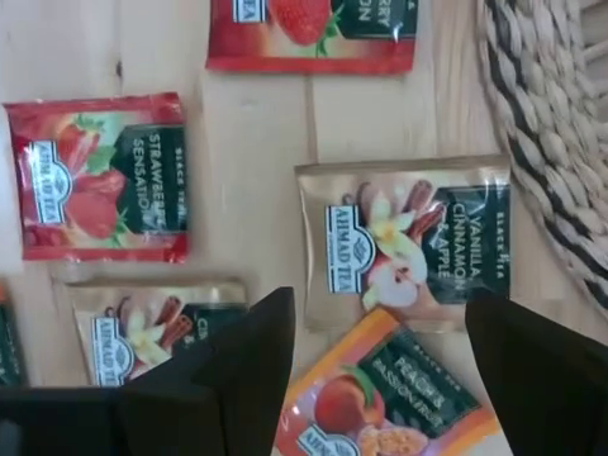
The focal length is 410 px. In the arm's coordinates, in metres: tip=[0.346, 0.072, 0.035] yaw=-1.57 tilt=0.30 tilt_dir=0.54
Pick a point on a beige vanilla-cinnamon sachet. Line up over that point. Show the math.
Beige vanilla-cinnamon sachet: pixel (404, 241)
Where the gripper would land: (388, 267)
Offset right in the image ≈ 0.005 m
Offset up in the image ≈ 0.010 m
Image right, in the arm's axes = (cos(yaw), sin(yaw)) = (cos(-1.57), sin(-1.57)) = (0.001, -1.000)
Image up, in the arm's axes = (-sin(yaw), cos(yaw)) = (1.000, 0.001)
Move = offset right × image right + offset up × image up = 0.005 × (0.001, -1.000) + 0.010 × (1.000, 0.001) = (0.010, -0.005) m
New position = tip + move = (0.346, 0.072) + (0.010, -0.005) = (0.356, 0.067) m
Length of the move = √(0.010² + (-0.005)²) = 0.011 m
Lined up before the move (within 0.02 m)? 0.011 < 0.02, so yes
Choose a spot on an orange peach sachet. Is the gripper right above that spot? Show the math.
Orange peach sachet: pixel (371, 395)
Where the gripper would land: (388, 267)
Offset right in the image ≈ -0.006 m
Offset up in the image ≈ -0.052 m
Image right, in the arm's axes = (cos(yaw), sin(yaw)) = (cos(-1.57), sin(-1.57)) = (0.001, -1.000)
Image up, in the arm's axes = (-sin(yaw), cos(yaw)) = (1.000, 0.001)
Move = offset right × image right + offset up × image up = -0.006 × (0.001, -1.000) + (-0.052) × (1.000, 0.001) = (-0.052, 0.006) m
New position = tip + move = (0.346, 0.072) + (-0.052, 0.006) = (0.294, 0.078) m
Length of the move = √((-0.052)² + 0.006²) = 0.052 m
Lined up (within 0.02 m)? 0.052 ≥ 0.02, so no
